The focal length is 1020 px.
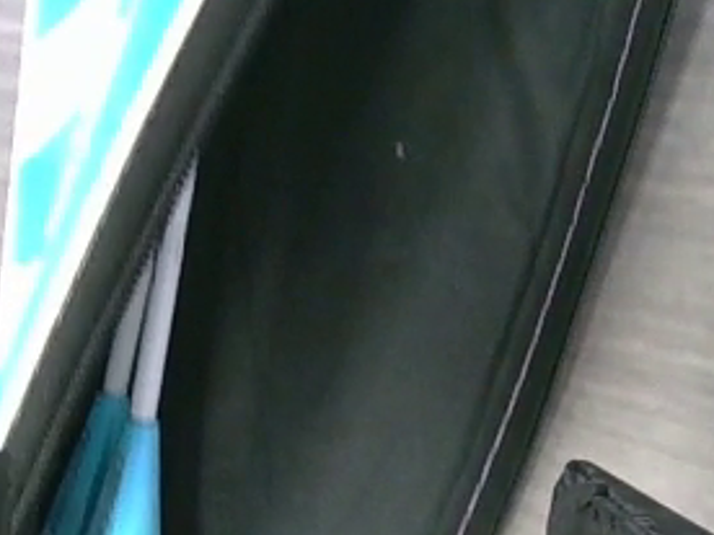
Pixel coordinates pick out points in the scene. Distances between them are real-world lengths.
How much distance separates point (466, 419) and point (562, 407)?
0.88 inches

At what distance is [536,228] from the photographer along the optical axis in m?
0.232

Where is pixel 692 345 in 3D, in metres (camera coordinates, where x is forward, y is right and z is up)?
(0.222, 0.072, -0.017)

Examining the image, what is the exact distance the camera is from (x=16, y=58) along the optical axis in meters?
0.344

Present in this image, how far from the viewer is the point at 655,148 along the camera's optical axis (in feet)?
0.745

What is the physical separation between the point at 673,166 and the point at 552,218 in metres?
0.028

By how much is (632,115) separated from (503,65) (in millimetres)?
30

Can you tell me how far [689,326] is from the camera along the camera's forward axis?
0.222m

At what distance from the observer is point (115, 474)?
0.185 meters

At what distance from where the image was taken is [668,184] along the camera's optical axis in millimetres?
225

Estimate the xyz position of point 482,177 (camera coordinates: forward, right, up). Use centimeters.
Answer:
(23.3, 2.8, 2.0)

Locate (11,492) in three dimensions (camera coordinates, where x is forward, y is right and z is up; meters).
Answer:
(0.164, -0.058, -0.038)

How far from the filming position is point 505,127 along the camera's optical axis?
0.758 feet

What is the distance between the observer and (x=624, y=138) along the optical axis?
9.01 inches

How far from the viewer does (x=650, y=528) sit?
0.113 metres
